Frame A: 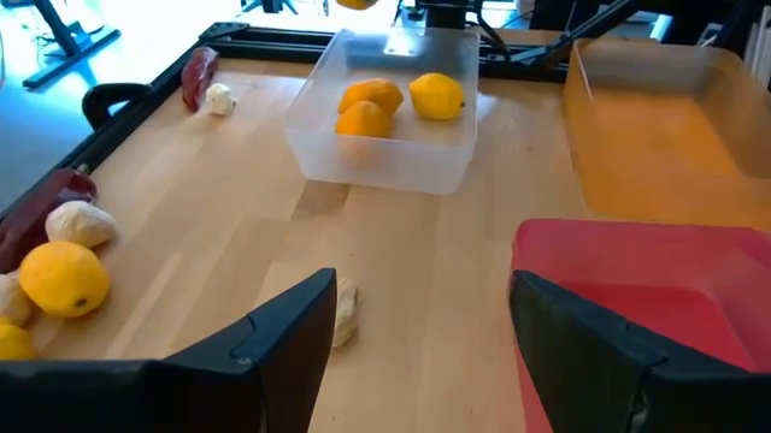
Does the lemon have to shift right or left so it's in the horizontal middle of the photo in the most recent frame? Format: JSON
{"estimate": "right"}
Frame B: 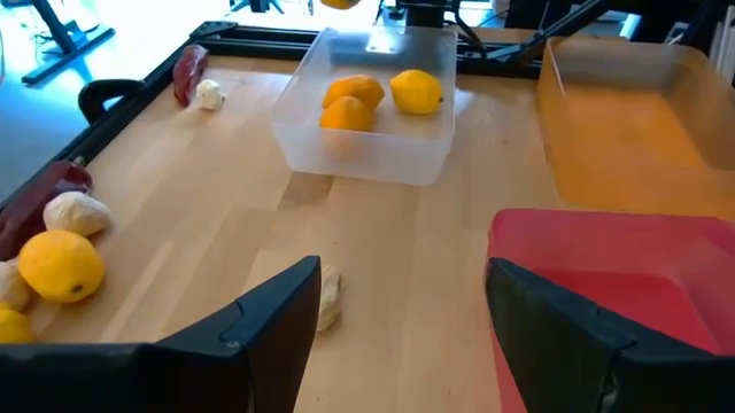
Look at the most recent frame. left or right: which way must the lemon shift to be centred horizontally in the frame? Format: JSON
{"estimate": "right"}
